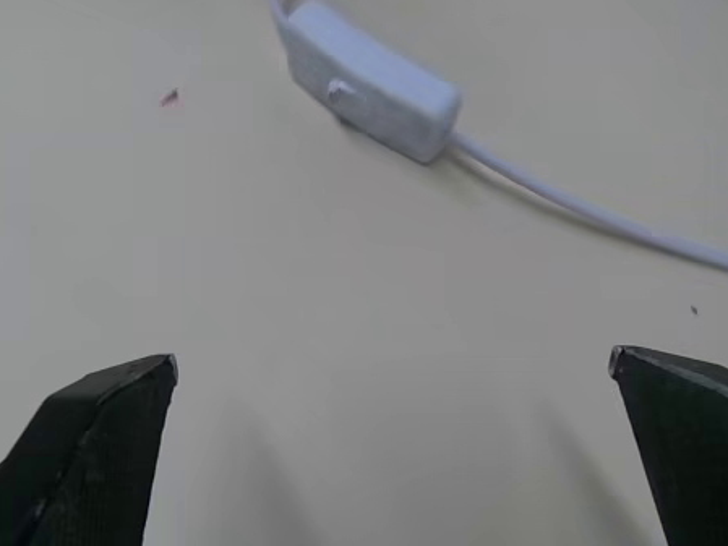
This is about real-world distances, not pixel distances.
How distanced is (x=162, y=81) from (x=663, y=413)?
0.590ft

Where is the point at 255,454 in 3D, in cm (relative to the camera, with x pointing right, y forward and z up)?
(-2.6, 15.0, -4.3)

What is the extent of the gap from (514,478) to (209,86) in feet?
0.496

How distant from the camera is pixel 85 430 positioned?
6.7 cm

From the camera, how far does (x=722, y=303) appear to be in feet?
0.619

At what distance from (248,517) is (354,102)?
122 mm

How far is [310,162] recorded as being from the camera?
7.89 inches

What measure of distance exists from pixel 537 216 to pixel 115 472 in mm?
154

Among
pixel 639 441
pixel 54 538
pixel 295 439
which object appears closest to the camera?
pixel 54 538

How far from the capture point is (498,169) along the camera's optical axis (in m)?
0.203

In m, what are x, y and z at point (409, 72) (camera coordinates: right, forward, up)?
(0.013, 0.191, 0.058)

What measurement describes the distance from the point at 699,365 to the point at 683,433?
0.011m

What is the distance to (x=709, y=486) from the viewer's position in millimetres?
77

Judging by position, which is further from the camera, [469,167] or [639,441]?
[469,167]

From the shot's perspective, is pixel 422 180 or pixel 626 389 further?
pixel 422 180

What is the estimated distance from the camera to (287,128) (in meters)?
0.205

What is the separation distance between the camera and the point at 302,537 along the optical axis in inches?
5.68

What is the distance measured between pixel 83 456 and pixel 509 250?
0.148 meters

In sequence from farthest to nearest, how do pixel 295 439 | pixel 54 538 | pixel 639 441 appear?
1. pixel 295 439
2. pixel 639 441
3. pixel 54 538

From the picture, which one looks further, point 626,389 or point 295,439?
point 295,439

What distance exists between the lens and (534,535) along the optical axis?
139 mm

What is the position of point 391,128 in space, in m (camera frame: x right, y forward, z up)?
(0.008, 0.197, 0.043)

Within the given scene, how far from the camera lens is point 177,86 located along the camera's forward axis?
8.19 inches
